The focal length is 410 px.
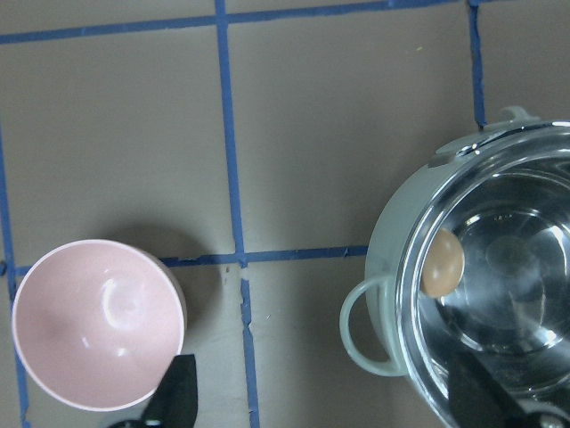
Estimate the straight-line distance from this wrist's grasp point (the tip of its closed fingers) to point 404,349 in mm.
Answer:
140

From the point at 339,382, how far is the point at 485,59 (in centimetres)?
34.6

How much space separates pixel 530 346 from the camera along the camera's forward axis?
0.365m

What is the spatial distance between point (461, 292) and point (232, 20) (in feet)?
1.104

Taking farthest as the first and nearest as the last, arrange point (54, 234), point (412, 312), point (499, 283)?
point (54, 234) > point (499, 283) > point (412, 312)

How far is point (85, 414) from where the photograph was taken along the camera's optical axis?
0.426m

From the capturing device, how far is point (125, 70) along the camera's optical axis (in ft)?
1.357

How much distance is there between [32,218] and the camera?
1.385ft

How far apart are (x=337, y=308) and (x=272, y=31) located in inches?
11.01

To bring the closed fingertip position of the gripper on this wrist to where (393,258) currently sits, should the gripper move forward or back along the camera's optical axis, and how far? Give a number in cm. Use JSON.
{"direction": "forward", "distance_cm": 13.8}

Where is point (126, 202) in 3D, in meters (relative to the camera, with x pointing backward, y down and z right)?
(-0.417, -0.013, -0.163)

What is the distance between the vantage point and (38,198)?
1.382 ft

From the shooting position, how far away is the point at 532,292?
366 mm

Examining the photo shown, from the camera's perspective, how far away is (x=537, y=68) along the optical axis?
39.6 cm

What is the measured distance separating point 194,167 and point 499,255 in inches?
11.65

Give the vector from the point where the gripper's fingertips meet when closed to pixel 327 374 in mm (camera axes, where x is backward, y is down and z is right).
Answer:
(-251, 100, 27)

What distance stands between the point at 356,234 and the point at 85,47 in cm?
33.0

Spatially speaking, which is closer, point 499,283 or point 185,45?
point 499,283

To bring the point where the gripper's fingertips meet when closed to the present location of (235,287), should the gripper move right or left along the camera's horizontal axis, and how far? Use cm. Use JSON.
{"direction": "left", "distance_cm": 6.4}

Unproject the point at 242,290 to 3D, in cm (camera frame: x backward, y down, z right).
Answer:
(-41.3, 7.5, -4.5)

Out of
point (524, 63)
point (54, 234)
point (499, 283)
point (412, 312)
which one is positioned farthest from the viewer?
point (54, 234)

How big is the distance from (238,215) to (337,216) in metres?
0.099

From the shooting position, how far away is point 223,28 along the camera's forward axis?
1.341ft

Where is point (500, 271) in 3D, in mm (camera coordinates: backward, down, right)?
(-366, 50, 189)

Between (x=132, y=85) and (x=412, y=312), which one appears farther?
(x=132, y=85)

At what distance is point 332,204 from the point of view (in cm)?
40.7
